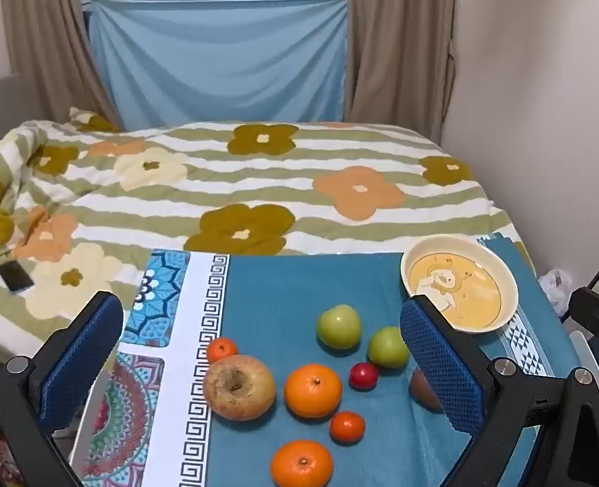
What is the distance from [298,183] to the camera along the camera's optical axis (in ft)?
3.372

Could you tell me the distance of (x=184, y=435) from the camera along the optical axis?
0.295 meters

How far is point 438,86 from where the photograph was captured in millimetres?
1380

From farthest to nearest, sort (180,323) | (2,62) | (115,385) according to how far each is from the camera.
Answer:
(2,62) > (180,323) > (115,385)

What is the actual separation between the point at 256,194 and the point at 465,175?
754 millimetres

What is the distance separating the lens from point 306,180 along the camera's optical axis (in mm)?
1043

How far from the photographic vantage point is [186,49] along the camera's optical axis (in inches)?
52.23

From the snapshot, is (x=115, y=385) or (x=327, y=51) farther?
(x=327, y=51)

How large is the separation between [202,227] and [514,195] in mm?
1127

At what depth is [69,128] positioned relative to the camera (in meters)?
1.250

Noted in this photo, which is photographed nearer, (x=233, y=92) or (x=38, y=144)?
(x=38, y=144)

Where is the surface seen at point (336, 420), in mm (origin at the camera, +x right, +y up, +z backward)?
(42, -183, -302)

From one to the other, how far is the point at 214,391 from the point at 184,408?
67 millimetres

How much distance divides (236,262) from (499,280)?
0.433 meters

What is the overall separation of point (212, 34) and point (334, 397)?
158.2 cm

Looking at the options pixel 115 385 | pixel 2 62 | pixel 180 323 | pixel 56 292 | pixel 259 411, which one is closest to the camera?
pixel 259 411

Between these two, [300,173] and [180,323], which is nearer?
[180,323]

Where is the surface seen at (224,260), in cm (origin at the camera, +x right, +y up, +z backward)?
(-11.8, -2.7, -51.2)

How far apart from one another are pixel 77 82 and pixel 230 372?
169.2cm

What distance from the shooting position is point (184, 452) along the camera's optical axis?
11.03 inches

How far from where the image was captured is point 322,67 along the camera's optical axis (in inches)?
59.01

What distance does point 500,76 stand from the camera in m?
1.015

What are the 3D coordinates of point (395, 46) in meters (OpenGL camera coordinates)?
(0.478, 0.895, -1.295)
